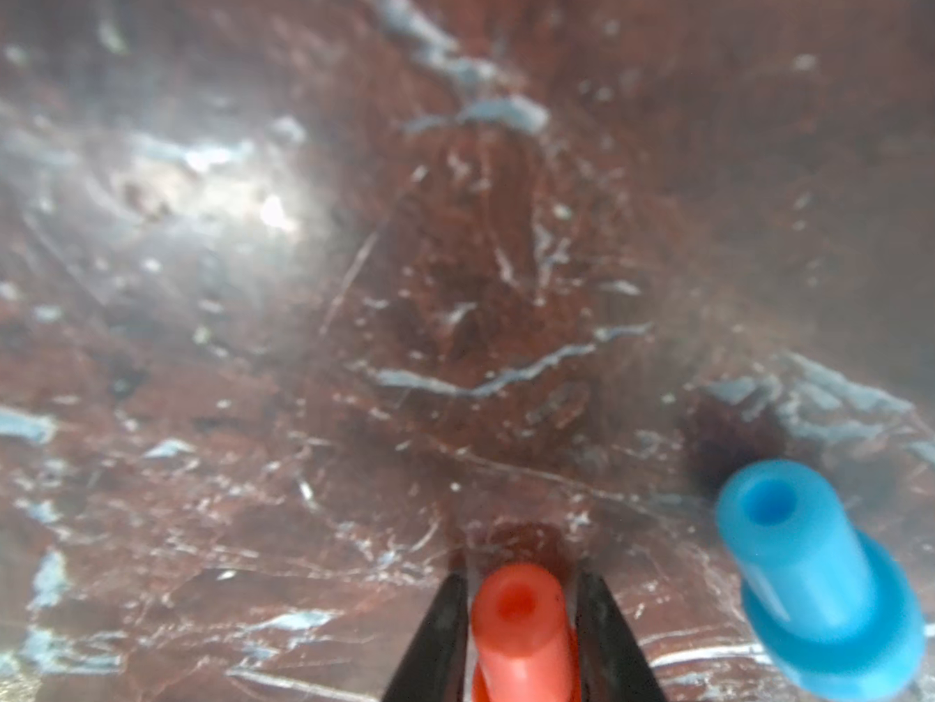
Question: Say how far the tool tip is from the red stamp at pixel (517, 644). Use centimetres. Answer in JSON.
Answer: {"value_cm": 1.2}

